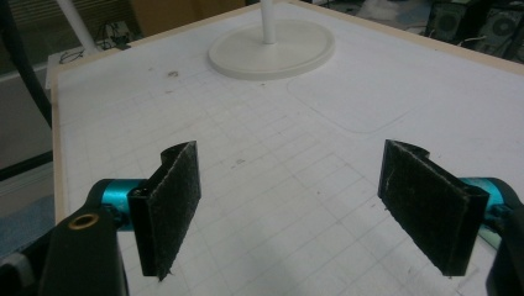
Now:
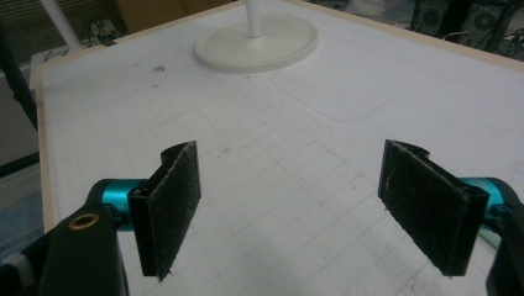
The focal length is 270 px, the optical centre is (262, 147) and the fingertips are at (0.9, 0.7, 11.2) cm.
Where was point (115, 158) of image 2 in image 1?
[127, 166]
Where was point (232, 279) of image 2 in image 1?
out of view
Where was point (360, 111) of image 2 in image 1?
[378, 123]
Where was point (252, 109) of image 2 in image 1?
[267, 118]
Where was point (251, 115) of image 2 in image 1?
[266, 124]
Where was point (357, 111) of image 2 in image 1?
[376, 123]
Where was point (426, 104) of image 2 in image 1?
[449, 117]
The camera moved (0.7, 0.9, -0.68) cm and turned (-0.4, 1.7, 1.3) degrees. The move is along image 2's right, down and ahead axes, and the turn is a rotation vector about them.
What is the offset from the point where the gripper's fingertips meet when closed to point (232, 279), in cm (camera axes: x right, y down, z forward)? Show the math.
Match in image 1: out of view, so can't triangulate
Estimated depth ≈ 18.2 cm
Right of the camera = (x − centre x) × depth ÷ focal length = (232 − 262) × 18.2 ÷ 270 = -2.0 cm
Down from the camera = (y − centre y) × depth ÷ focal length = (279 − 147) × 18.2 ÷ 270 = 8.9 cm
Offset = (right, down, depth) − fingertips = (-2.0, 8.9, 18.2) − (0.9, 0.7, 11.2) = (-2.9, 8.2, 7.0) cm
Would closing now pinch that exact spot? no
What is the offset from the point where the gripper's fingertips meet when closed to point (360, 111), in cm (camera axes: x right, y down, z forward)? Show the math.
Match in image 1: (378, 123)
Lens distortion: small
With the camera's turn undone = (378, 123) rotated by (0.4, -1.7, -1.3) degrees = (368, 119)
Disparity in x = 368 − 360 = 8 px, too small to triangulate
Estimated depth ≈ 29.7 cm
Right of the camera = (x − centre x) × depth ÷ focal length = (360 − 262) × 29.7 ÷ 270 = 10.8 cm
Down from the camera = (y − centre y) × depth ÷ focal length = (111 − 147) × 29.7 ÷ 270 = -4.0 cm
Offset = (right, down, depth) − fingertips = (10.8, -4.0, 29.7) − (0.9, 0.7, 11.2) = (9.9, -4.7, 18.5) cm
Would closing now pinch that exact spot? no
